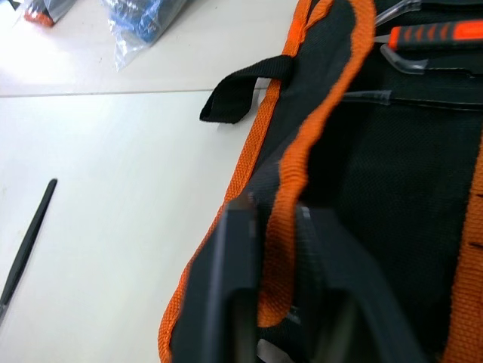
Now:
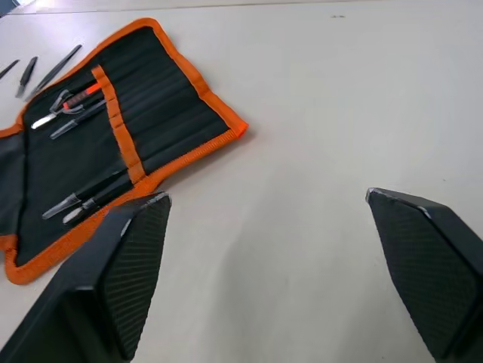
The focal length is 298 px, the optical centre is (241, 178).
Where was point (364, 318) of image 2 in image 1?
out of view
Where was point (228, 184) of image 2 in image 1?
out of view
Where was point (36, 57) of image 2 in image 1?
out of view
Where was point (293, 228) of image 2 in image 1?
out of view
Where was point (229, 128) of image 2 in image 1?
out of view
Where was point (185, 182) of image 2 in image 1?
out of view
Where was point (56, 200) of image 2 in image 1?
out of view
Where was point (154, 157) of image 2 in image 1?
out of view
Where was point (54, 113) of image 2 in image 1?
out of view
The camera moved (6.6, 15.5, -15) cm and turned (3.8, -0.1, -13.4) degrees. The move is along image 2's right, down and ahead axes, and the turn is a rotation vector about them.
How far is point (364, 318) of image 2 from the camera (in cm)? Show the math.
In image 1: out of view, so can't triangulate
Depth by eye ≈ 9.8 cm
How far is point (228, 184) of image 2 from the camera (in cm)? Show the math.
In image 1: out of view, so can't triangulate
Depth by eye ≈ 16.2 cm
